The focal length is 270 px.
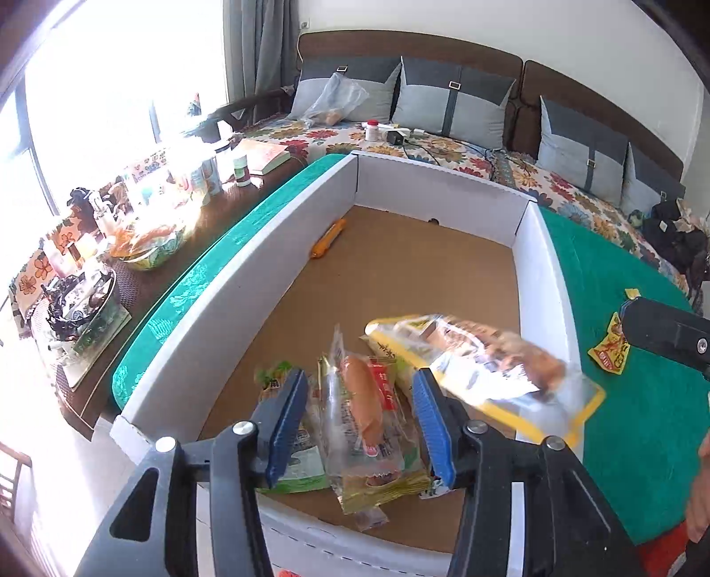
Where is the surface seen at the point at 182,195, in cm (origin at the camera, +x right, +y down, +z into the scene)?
(-41.5, -25.9, 50.9)

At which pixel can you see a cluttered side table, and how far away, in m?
(167, 277), 0.434 m

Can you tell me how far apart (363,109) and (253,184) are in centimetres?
83.3

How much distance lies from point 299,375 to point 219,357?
6.42 inches

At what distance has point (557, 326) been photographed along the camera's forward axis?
0.202 metres

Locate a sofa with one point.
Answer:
(494,65)

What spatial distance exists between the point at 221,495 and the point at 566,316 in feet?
0.888

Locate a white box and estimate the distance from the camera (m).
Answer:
(541, 284), 0.262 m

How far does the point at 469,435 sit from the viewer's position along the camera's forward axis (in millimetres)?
70

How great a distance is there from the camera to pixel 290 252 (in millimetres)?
307

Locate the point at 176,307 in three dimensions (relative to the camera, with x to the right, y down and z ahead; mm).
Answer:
(-239, 3, 302)

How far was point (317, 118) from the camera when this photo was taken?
42.72 inches

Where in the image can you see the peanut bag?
[483, 360]

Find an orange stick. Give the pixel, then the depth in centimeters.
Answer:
[328, 237], 37.5 centimeters

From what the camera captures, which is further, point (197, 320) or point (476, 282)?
point (476, 282)

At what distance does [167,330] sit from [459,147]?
4.001 ft

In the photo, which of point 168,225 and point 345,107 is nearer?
point 168,225

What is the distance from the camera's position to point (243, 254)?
23.1cm

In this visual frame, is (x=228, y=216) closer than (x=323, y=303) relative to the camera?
No

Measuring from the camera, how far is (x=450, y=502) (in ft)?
0.598

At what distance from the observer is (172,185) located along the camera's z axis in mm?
543

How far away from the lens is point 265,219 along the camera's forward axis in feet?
1.416

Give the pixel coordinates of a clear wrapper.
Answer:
(364, 404)
